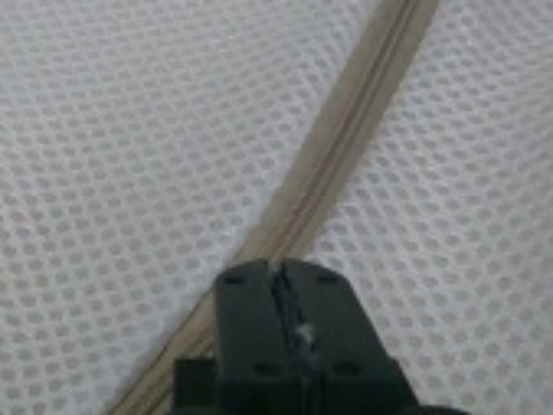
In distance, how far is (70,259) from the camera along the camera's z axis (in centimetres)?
14.4

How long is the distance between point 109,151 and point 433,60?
0.260 ft

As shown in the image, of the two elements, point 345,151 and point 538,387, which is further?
point 345,151

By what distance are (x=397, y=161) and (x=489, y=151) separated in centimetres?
1.9

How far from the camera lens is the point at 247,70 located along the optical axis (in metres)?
0.17

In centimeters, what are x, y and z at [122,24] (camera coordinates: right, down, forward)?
(-3.8, -4.5, 17.8)

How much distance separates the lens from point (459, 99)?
0.557ft

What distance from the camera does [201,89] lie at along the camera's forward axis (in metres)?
0.17

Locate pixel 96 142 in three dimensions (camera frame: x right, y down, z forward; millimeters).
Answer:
(-41, -15, 160)

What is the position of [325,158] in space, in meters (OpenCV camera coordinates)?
(0.010, -0.010, 0.159)

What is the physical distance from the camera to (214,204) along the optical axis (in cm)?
15.1

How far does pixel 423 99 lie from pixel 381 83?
0.034 ft

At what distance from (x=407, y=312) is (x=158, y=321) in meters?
0.05

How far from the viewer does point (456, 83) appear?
0.17 m

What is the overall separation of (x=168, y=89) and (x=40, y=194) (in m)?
0.04

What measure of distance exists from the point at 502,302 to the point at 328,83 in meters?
0.06

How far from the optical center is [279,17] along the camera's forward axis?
0.585 feet

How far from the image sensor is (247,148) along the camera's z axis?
0.16 metres

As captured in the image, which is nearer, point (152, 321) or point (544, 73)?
point (152, 321)

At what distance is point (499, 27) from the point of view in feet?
0.59
